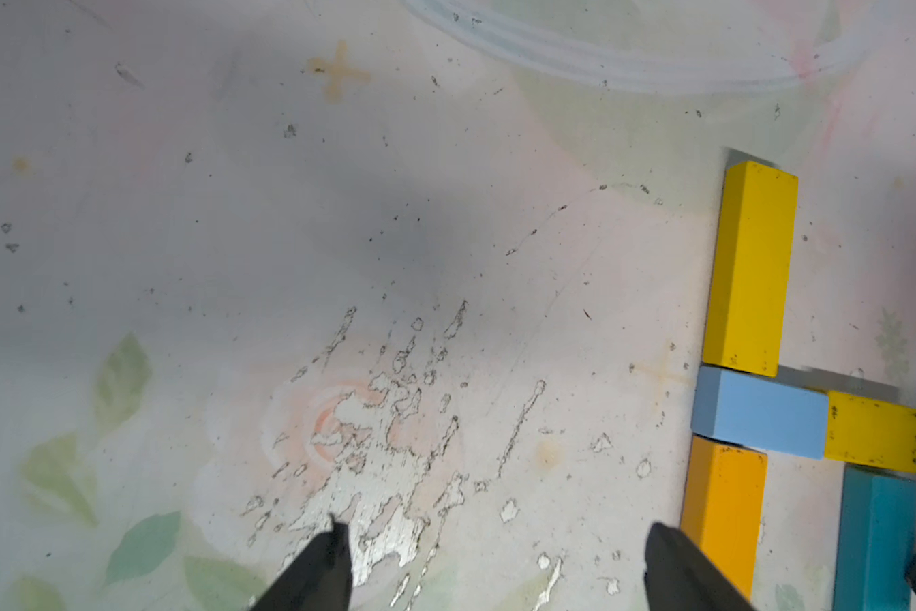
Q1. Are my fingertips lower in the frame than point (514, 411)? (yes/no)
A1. Yes.

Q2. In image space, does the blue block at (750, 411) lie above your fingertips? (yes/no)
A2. Yes.

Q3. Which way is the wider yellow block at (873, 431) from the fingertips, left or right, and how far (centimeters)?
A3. 17.8 cm to the right, approximately.

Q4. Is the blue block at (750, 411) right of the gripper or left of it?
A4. right

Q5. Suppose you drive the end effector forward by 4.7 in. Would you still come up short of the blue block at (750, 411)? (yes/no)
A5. no

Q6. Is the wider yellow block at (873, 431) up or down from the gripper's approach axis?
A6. It's down in the gripper's frame.

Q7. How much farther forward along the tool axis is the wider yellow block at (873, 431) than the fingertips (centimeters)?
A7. Approx. 10.1 cm.

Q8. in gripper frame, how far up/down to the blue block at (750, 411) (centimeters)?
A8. You'd move 5.4 cm down.

